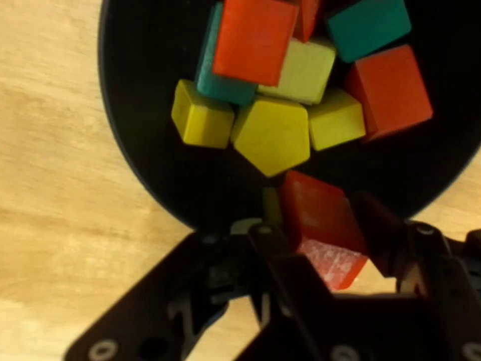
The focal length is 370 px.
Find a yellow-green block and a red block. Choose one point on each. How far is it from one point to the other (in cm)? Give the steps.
Yellow-green block: pixel (305, 70), depth ≈ 17.2 cm
Red block: pixel (324, 215), depth ≈ 14.9 cm
Offset across the image ≈ 6.6 cm
Depth offset = 17.2 − 14.9 = 2.3 cm
Straight-line distance = √(offset across the image² + depth offset²) = √(6.6² + 2.3²) = 7.0 cm
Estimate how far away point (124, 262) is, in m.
0.254
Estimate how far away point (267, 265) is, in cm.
9.9
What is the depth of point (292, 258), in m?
0.102
